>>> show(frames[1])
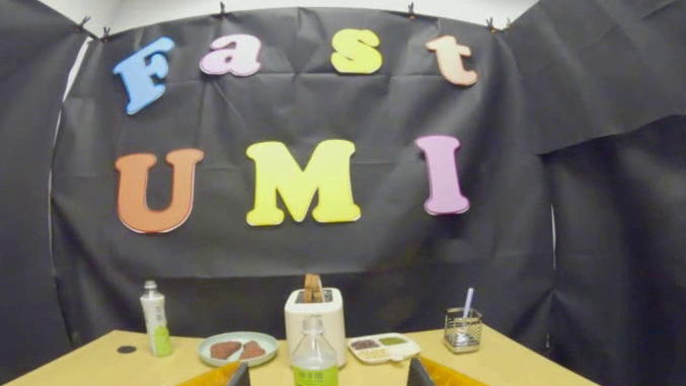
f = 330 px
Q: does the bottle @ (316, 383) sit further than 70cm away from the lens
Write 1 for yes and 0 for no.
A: 0
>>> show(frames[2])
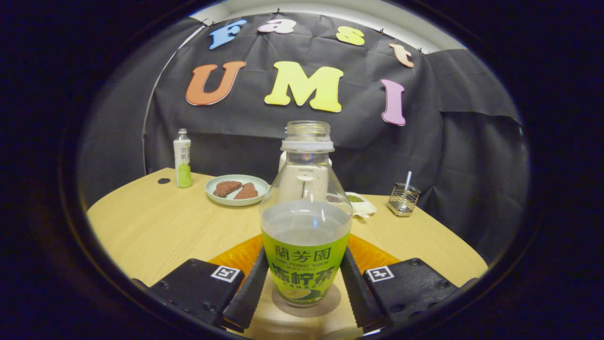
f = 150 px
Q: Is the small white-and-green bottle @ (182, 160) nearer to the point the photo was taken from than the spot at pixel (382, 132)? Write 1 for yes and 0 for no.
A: 1
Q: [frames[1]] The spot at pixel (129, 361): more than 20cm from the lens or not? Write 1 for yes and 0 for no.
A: 1
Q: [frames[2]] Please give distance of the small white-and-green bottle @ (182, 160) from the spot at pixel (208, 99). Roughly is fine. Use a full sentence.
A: Between the small white-and-green bottle @ (182, 160) and the spot at pixel (208, 99), the distance is 38cm.
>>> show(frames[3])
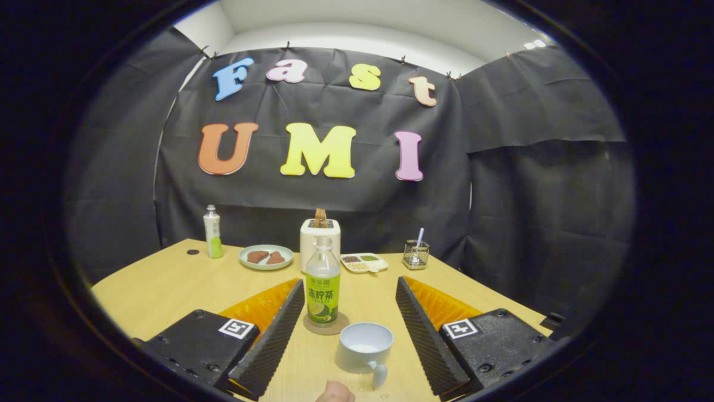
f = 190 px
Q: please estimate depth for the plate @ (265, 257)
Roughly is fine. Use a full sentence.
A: In camera coordinates, the plate @ (265, 257) has a depth of 62cm.
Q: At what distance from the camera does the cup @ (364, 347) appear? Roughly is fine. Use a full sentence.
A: From the lens, the cup @ (364, 347) is about 17cm away.
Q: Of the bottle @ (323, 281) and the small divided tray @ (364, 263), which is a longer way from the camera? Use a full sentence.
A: As for the bottle @ (323, 281) and the small divided tray @ (364, 263), the farther away is the small divided tray.
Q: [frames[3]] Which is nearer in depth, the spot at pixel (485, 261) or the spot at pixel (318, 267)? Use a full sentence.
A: Looking at the spot at pixel (485, 261) and the spot at pixel (318, 267), what sits nearer the lens is the spot at pixel (318, 267).
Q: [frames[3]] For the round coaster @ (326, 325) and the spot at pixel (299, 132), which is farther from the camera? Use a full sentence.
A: Of the round coaster @ (326, 325) and the spot at pixel (299, 132), the one farther from the camera is the spot at pixel (299, 132).
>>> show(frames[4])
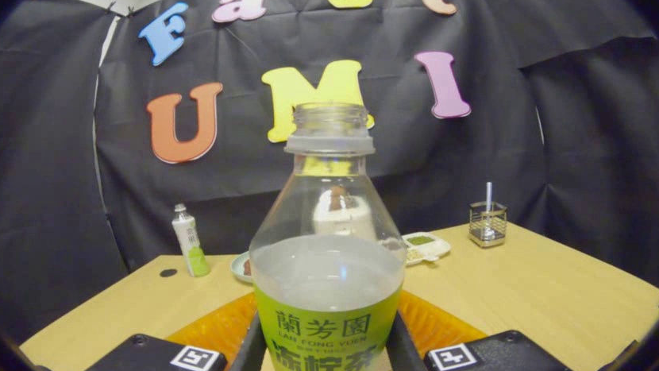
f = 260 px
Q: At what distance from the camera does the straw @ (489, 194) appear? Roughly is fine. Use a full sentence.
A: Looking through the camera, the straw @ (489, 194) is about 54cm away.
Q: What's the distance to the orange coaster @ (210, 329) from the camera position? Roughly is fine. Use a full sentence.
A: Along the camera's viewing axis, the orange coaster @ (210, 329) is 9cm out.
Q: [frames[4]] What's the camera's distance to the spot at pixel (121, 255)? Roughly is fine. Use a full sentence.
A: The distance between the lens and the spot at pixel (121, 255) is 72cm.
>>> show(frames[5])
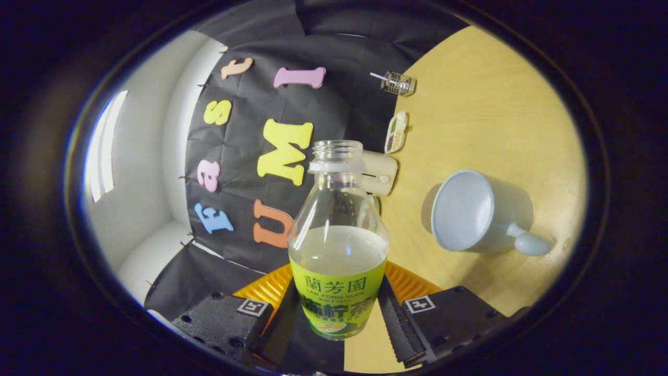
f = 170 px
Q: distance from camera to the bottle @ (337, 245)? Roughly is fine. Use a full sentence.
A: Seen from the camera, the bottle @ (337, 245) lies at a depth of 8cm.
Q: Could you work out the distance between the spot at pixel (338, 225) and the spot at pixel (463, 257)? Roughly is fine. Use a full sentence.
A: The 3D distance between the spot at pixel (338, 225) and the spot at pixel (463, 257) comes to 19cm.
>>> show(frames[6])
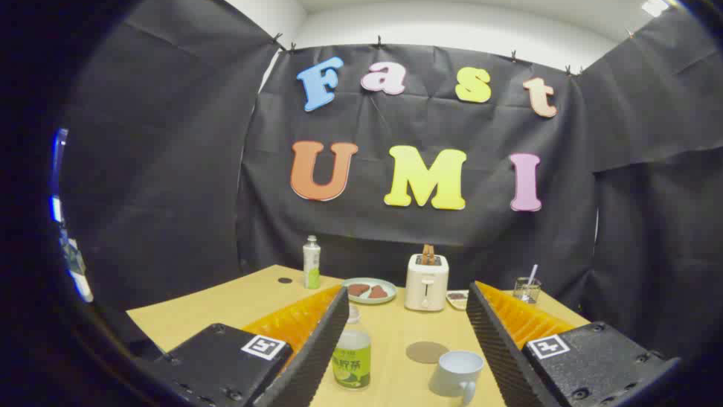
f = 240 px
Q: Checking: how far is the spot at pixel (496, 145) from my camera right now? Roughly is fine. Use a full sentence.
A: From the lens, the spot at pixel (496, 145) is about 93cm away.
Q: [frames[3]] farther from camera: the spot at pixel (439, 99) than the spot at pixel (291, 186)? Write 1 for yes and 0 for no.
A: 1
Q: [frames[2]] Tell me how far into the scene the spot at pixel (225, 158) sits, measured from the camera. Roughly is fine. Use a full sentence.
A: The spot at pixel (225, 158) lies at roughly 58cm from the camera.
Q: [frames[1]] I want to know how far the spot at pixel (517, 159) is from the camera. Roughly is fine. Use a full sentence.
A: The spot at pixel (517, 159) sits 107cm from the camera.
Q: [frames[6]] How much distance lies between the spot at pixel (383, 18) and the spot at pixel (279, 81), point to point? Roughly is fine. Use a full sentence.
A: Measured point to point, the spot at pixel (383, 18) and the spot at pixel (279, 81) are 87cm apart.
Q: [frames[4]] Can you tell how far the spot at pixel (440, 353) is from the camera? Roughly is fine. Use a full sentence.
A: From the lens, the spot at pixel (440, 353) is about 7cm away.
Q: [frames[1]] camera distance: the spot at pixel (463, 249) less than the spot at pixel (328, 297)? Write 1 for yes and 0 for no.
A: 0
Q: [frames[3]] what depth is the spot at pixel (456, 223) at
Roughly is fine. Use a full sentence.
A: The distance between the camera and the spot at pixel (456, 223) comes out to 99cm.
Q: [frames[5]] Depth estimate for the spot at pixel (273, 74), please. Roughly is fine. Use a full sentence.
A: The camera is separated from the spot at pixel (273, 74) by 66cm.
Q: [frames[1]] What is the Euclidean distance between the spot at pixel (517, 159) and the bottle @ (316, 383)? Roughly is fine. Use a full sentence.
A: distance from the spot at pixel (517, 159) to the bottle @ (316, 383) is roughly 108cm
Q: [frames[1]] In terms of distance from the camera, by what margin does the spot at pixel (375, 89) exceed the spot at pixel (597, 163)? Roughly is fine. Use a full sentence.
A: Subtracting the depth of the spot at pixel (597, 163) from that of the spot at pixel (375, 89) gives 28cm.
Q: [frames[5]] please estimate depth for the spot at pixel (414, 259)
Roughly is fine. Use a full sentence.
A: Relative to the camera, the spot at pixel (414, 259) sits at a depth of 28cm.
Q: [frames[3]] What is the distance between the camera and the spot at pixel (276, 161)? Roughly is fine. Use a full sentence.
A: The spot at pixel (276, 161) is at a depth of 80cm.
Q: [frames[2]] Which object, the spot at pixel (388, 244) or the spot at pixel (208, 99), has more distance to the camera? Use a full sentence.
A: Ranking the spot at pixel (388, 244) and the spot at pixel (208, 99) by depth, the farther comes out as the spot at pixel (208, 99).
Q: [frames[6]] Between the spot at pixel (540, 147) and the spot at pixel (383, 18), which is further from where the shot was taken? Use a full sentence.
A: Seen from the camera, of the spot at pixel (383, 18) and the spot at pixel (540, 147) the further one is the spot at pixel (383, 18).
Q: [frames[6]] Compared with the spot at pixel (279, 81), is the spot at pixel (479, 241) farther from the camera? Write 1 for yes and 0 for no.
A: 0
